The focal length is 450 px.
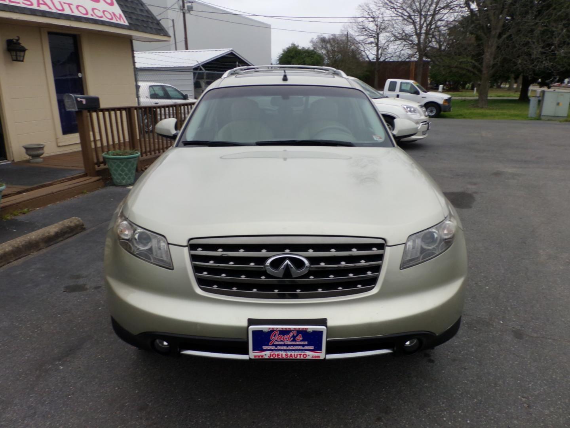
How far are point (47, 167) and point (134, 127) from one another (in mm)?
1599

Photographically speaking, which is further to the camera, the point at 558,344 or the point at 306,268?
the point at 558,344

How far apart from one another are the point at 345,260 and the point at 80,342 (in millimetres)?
1941

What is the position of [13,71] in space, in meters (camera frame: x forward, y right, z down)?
(7.79, -4.66, -2.44)

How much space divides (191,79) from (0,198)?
68.4 feet

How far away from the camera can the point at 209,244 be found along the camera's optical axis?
213cm

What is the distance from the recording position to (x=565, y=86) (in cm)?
4309

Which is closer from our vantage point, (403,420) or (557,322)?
(403,420)

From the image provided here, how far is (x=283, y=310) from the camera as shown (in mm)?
2086

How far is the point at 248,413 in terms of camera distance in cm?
235

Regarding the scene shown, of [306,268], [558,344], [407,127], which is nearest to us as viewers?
[306,268]

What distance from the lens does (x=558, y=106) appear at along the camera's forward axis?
19.1m

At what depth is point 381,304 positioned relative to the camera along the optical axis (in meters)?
2.12

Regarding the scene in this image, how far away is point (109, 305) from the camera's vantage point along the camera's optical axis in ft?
7.73

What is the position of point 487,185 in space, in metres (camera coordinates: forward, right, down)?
(7.54, 3.36, -0.47)

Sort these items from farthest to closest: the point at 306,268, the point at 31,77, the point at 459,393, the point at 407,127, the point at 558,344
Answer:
the point at 31,77 → the point at 407,127 → the point at 558,344 → the point at 459,393 → the point at 306,268

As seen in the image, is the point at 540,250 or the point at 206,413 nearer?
the point at 206,413

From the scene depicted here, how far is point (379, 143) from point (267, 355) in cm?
201

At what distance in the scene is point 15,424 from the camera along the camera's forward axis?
227 centimetres

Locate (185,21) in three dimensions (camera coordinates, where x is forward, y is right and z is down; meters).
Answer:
(40.31, -8.80, -17.09)

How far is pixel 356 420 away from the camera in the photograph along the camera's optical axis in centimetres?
230

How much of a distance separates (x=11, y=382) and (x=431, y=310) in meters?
2.36

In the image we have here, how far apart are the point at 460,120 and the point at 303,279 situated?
1985 cm
